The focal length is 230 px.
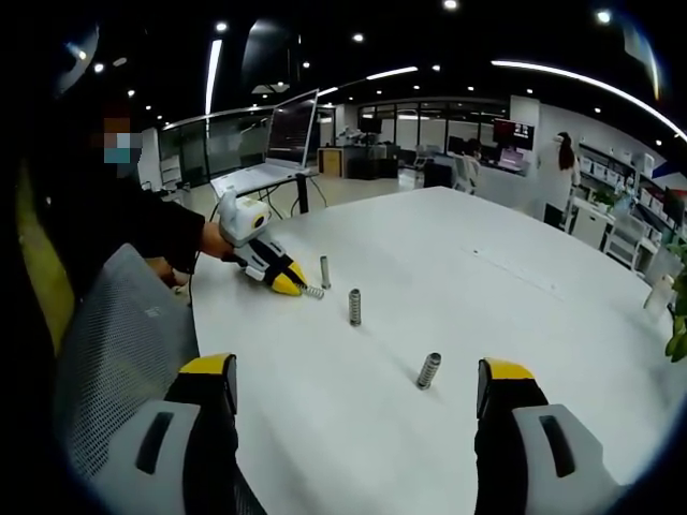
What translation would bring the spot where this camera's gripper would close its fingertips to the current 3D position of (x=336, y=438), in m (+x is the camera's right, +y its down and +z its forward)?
(-0.020, 0.111, 0.048)

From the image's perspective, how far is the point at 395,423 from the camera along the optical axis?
0.612 ft

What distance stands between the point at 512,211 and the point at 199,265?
116.8cm

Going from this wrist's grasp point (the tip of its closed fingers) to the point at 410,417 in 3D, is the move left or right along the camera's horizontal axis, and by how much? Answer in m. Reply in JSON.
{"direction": "right", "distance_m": 0.056}

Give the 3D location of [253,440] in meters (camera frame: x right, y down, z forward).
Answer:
(-0.101, 0.182, 0.161)

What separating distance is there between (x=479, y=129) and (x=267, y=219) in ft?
19.933

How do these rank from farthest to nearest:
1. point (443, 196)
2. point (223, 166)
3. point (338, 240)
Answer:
1. point (223, 166)
2. point (443, 196)
3. point (338, 240)

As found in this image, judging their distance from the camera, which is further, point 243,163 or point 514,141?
point 243,163

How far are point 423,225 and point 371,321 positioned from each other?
0.405m

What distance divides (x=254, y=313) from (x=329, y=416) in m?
0.200

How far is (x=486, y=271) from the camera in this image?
421 mm

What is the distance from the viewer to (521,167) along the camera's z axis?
2356 millimetres

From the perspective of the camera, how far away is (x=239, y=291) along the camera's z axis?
37.3 cm

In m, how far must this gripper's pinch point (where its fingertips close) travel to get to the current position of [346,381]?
0.132

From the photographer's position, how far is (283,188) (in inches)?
160.57

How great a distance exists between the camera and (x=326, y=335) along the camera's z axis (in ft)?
0.971

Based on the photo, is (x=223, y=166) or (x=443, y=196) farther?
(x=223, y=166)

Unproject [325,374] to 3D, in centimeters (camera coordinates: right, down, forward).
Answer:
(-3.2, 13.2, 24.1)

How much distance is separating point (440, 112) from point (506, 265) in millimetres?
6141

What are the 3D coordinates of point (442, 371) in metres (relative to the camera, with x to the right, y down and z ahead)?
(0.109, 0.133, 0.238)

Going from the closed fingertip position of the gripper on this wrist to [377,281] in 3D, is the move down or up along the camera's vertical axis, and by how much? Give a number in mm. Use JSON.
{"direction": "up", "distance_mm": 27}

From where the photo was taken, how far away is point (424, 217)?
27.17 inches

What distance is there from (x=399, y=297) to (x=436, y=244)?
0.232 meters

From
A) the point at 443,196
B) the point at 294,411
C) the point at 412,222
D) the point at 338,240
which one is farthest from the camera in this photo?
the point at 443,196

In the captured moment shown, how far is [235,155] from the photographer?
16.337 ft

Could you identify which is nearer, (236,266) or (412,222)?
(236,266)

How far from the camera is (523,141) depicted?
6.919 feet
